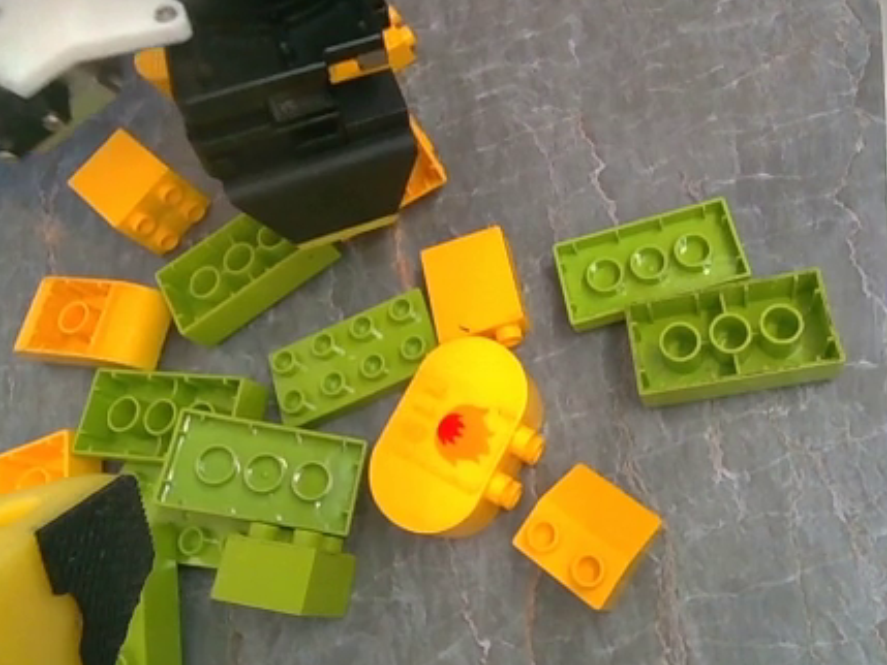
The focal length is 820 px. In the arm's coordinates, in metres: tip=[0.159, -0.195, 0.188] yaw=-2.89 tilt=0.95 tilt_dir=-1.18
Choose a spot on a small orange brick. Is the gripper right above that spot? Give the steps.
Small orange brick: pixel (588, 537)
Spot straight below the gripper: (660, 590)
Offset right in the picture ≈ -0.018 m
Offset up in the picture ≈ 0.013 m
Picture right, in the arm's axes = (cos(yaw), sin(yaw)) = (cos(-2.89), sin(-2.89)) = (-0.969, -0.249)
Picture up, in the arm's axes = (-sin(yaw), cos(yaw)) = (0.249, -0.969)
Move = offset right × picture right + offset up × picture up = -0.018 × (-0.969, -0.249) + 0.013 × (0.249, -0.969) = (0.021, -0.008) m
Goal = tip + move = (0.159, -0.195) + (0.021, -0.008) = (0.180, -0.203) m
Distance to move = √(0.021² + (-0.008)²) = 0.022 m
Lined up (within 0.02 m)? 0.022 ≥ 0.02, so no
